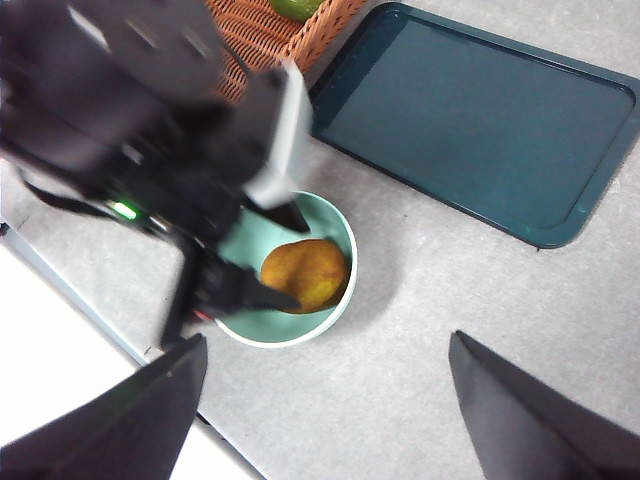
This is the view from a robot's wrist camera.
camera depth of the bowl at (335, 300)	34.1 cm
the basket at (266, 30) observed depth	48.4 cm
the surface at (191, 264) camera depth	24.6 cm
distance the bowl at (335, 300) to the basket at (266, 30)	31.3 cm
camera depth of the surface at (279, 187)	21.5 cm
the surface at (532, 371) observed depth	31.2 cm
the surface at (306, 242) distance to camera	34.4 cm
further back: the surface at (461, 49) or the surface at (465, 212)	the surface at (461, 49)
